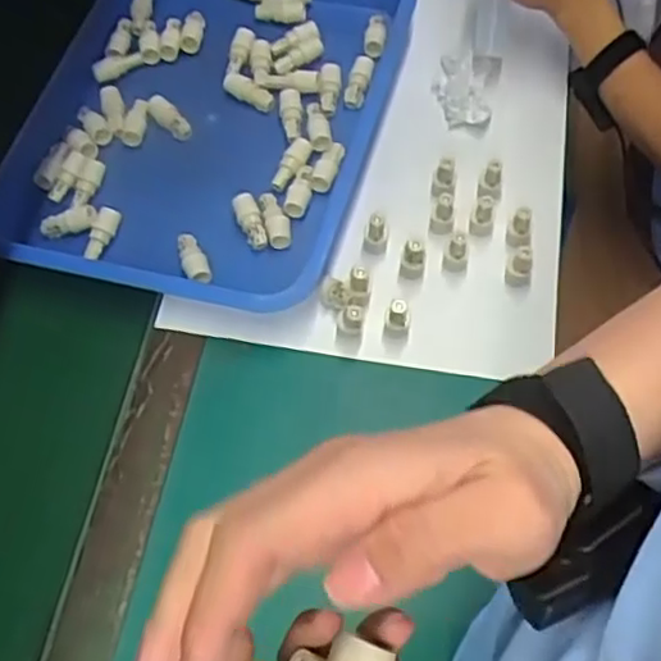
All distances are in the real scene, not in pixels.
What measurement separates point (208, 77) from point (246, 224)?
0.658 feet

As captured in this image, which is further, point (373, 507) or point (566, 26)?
point (566, 26)

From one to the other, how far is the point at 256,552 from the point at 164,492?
0.445 m

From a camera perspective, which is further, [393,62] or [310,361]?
[393,62]

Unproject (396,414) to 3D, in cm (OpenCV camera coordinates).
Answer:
(5.6, 7.2, 66.7)

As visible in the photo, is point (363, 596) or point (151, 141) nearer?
point (363, 596)

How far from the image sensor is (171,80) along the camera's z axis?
823 mm

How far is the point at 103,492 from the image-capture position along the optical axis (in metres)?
0.644

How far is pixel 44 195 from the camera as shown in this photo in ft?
2.559

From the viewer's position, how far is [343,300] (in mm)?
694

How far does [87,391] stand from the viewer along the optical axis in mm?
679

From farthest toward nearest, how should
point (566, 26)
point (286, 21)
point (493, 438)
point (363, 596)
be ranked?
1. point (286, 21)
2. point (566, 26)
3. point (493, 438)
4. point (363, 596)

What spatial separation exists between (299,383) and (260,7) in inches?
17.96

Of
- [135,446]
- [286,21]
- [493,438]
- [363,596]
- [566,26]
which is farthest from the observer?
[286,21]

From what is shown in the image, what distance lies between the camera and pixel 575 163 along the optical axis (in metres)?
0.840

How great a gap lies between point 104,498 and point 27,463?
79 mm

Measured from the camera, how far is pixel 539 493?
0.768 ft

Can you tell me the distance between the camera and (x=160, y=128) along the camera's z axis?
2.582ft

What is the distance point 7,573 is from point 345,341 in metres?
0.342

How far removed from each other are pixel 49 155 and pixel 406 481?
0.684 meters

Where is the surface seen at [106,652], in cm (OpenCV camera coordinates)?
(-16.6, 23.9, 57.6)

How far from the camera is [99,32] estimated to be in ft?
2.809

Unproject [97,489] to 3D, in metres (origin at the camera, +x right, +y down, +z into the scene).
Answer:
(-0.194, 0.133, 0.645)
